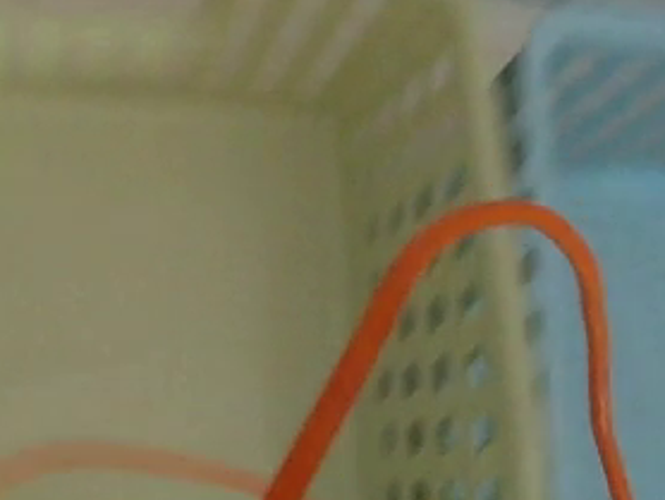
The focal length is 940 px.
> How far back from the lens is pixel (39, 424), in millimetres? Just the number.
254
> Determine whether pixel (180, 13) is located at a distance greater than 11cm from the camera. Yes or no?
Yes
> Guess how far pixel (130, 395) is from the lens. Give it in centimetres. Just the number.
26.4
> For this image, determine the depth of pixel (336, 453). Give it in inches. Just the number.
11.0
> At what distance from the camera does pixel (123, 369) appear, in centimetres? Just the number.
26.5
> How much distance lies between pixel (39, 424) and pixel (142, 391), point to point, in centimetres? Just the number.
3.0
